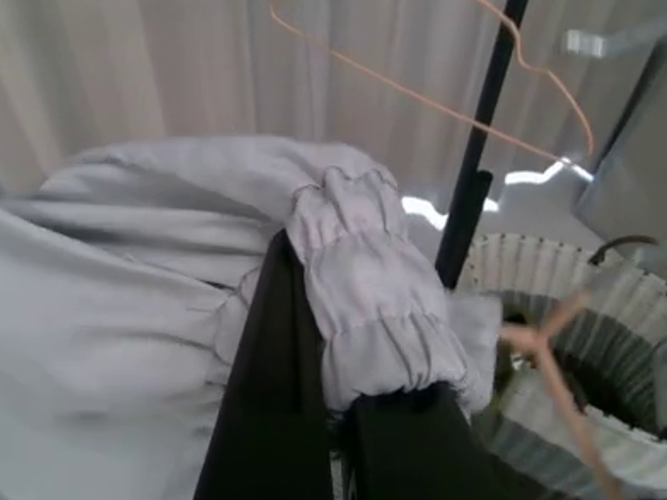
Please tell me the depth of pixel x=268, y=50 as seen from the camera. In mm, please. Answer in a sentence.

Pixel x=268, y=50 is at a depth of 1237 millimeters.

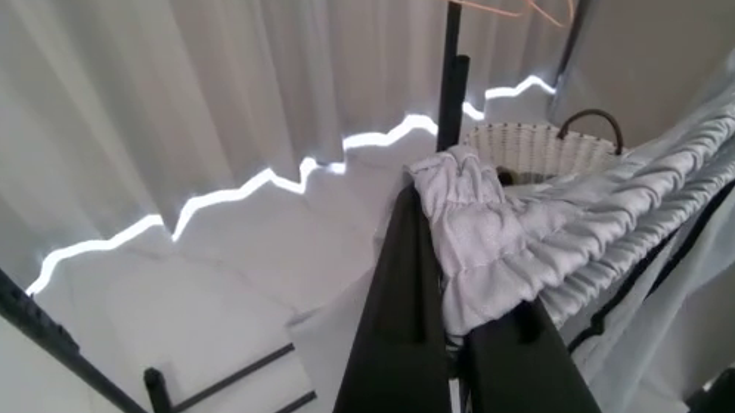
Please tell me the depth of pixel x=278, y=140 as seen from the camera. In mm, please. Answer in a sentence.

Pixel x=278, y=140 is at a depth of 1550 millimeters.

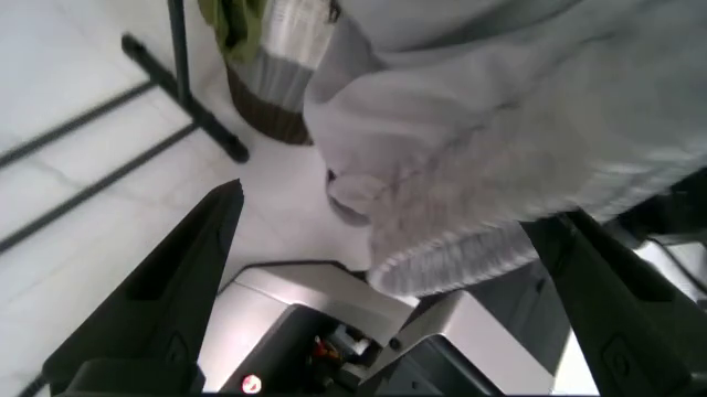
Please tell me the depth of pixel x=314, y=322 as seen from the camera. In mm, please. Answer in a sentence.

Pixel x=314, y=322 is at a depth of 558 millimeters.

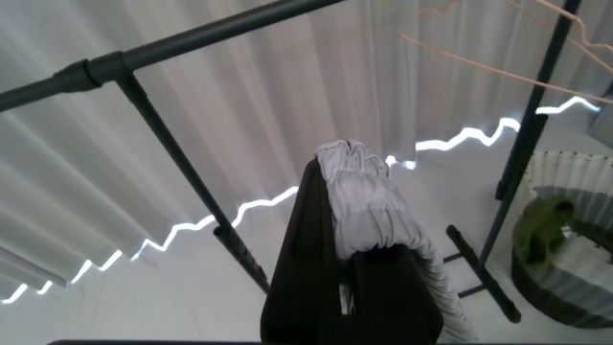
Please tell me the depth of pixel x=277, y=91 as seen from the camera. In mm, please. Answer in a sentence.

Pixel x=277, y=91 is at a depth of 1234 millimeters.

